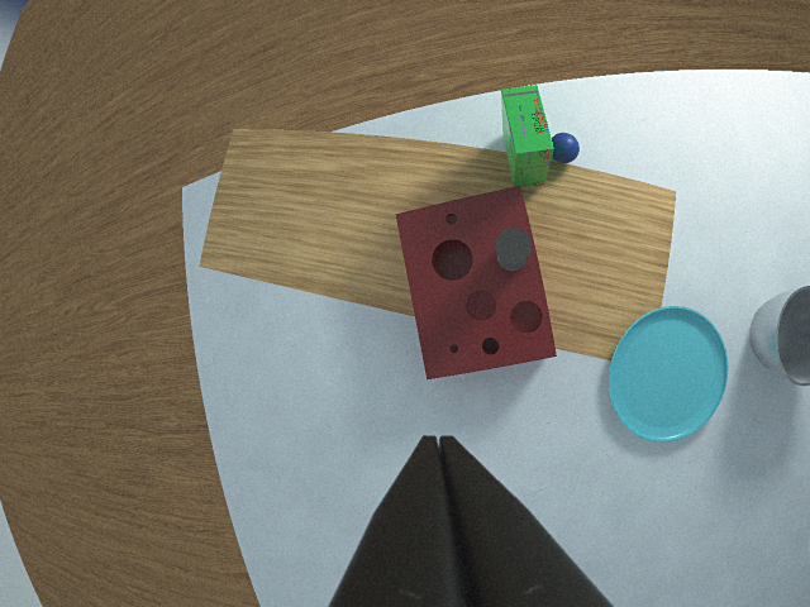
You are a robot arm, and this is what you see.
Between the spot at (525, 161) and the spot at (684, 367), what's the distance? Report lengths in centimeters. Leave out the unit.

28.9

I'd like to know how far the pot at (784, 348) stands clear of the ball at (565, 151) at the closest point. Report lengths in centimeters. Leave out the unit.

27.7

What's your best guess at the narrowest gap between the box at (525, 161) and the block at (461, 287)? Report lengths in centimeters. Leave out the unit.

1.3

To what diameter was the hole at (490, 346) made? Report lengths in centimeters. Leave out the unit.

1.7

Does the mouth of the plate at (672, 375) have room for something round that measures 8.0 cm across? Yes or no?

yes

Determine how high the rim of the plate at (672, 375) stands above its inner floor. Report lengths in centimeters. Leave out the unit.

0.8

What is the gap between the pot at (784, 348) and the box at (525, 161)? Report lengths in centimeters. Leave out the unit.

29.0

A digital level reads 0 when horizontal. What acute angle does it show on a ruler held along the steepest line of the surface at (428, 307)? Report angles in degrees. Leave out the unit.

0

